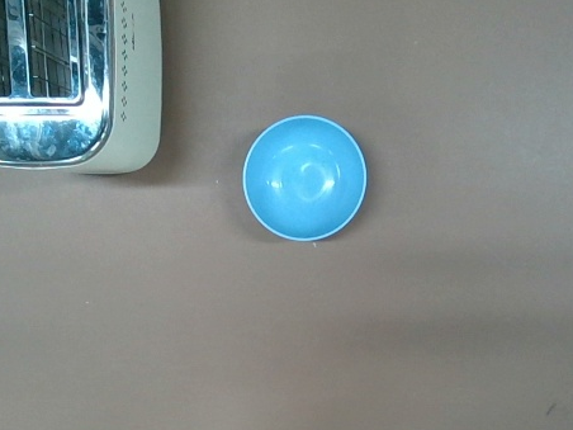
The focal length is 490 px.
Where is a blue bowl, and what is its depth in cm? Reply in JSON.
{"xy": [304, 165], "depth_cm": 57.2}
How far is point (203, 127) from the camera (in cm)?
58.5
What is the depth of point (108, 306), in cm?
62.5
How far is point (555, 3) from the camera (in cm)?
54.7
